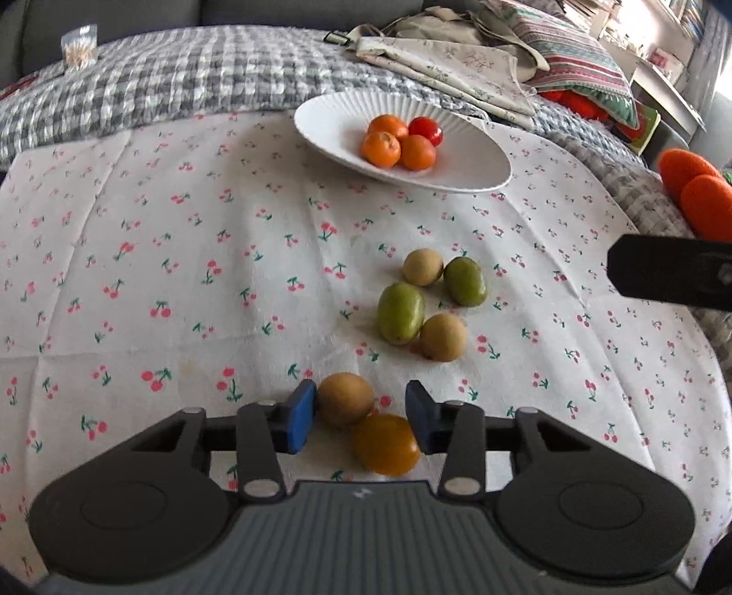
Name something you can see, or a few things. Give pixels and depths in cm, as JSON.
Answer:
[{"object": "yellow-orange fruit", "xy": [385, 443], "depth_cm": 14.0}, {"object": "tan round fruit", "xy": [344, 399], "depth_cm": 15.0}, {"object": "cherry-print cloth", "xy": [183, 256], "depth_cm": 20.9}, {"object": "white ribbed plate", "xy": [458, 174], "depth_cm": 30.7}]

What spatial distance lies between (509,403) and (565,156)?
427 mm

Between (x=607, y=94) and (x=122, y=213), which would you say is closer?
(x=122, y=213)

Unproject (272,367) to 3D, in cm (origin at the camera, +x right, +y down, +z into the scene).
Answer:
(-4.7, 3.2, 17.4)

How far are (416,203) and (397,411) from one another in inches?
7.57

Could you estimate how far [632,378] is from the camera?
0.697 feet

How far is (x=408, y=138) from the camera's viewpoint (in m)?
0.30

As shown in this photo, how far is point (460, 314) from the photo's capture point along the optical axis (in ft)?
0.72

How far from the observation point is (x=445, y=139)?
346 mm

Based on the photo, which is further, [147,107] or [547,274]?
[147,107]

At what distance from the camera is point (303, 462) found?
0.15 meters

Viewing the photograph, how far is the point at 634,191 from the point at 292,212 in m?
0.47

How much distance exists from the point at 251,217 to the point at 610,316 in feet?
1.04

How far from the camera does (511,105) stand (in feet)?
1.46

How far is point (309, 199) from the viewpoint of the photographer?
26.0 cm

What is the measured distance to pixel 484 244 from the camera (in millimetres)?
269

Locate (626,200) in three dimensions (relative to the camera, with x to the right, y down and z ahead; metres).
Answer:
(0.379, -0.153, 0.360)

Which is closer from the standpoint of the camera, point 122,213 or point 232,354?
point 232,354
